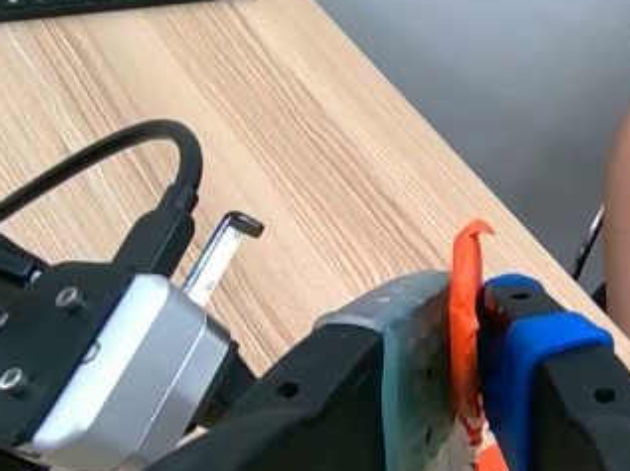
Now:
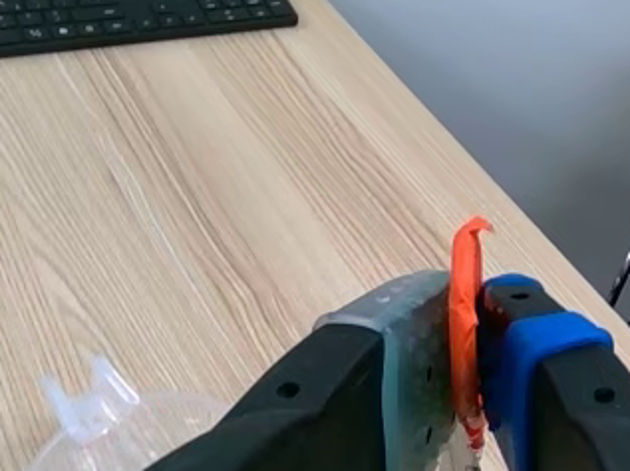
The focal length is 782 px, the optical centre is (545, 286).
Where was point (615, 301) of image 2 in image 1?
[578, 273]
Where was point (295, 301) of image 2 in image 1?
[253, 272]
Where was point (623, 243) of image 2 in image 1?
[586, 215]
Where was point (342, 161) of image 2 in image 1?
[301, 132]
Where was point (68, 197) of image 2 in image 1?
[21, 169]
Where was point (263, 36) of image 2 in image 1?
[220, 6]
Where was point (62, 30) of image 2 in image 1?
out of view
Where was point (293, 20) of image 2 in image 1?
out of view
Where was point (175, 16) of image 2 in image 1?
out of view
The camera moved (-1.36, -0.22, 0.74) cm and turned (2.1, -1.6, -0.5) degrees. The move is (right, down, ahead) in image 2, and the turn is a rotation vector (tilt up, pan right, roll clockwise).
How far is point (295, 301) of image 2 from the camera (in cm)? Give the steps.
Match in image 1: (253, 272)
Lens distortion: small
Corrected for the turn = (253, 272) rotated by (-2.1, 1.6, 0.5) degrees = (278, 298)
Parallax in x = 278 - 295 = -17 px
Pixels from centre = 278 - 545 = -267 px
Depth = (focal length * move right - pixels from centre * move ahead) / parallax = (782 * (-1.36) - (-267) * 0.74) / (-17) = (-1063.52 - (-197.58)) / (-17) = -865.94 / (-17) = 50.9 cm
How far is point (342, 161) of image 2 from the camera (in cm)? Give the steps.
Match in image 1: (301, 132)
Lens distortion: small
Corrected for the turn = (301, 132) rotated by (-2.1, 1.6, 0.5) degrees = (327, 161)
Parallax in x = 327 - 342 = -15 px
Pixels from centre = 327 - 545 = -218 px
Depth = (focal length * move right - pixels from centre * move ahead) / parallax = (782 * (-1.36) - (-218) * 0.74) / (-15) = (-1063.52 - (-161.32)) / (-15) = -902.2 / (-15) = 60.1 cm
